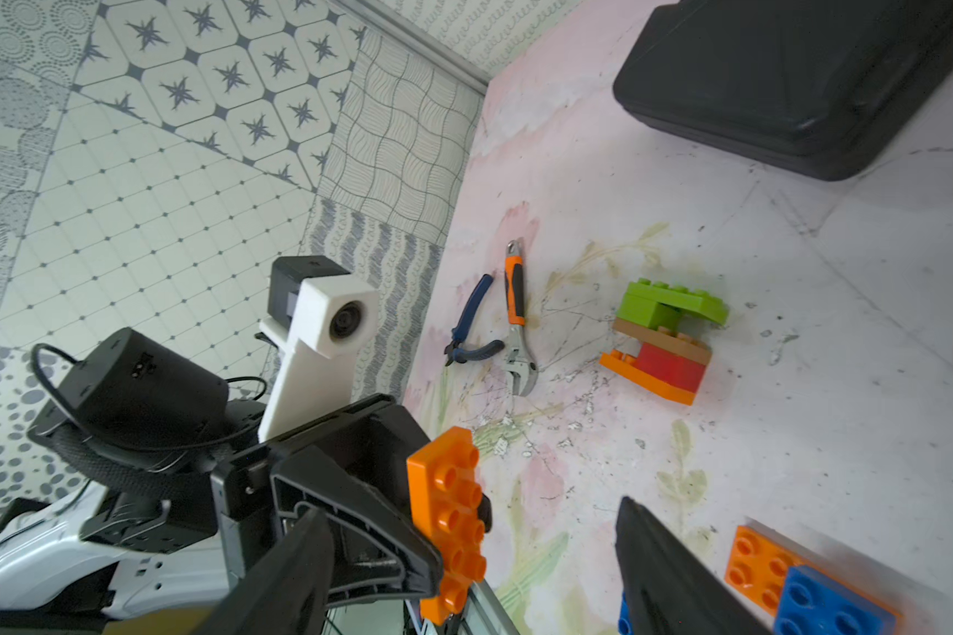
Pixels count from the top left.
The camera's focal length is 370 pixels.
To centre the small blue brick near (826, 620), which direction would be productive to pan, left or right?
right
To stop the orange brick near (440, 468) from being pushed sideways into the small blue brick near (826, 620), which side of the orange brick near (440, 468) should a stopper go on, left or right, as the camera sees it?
right
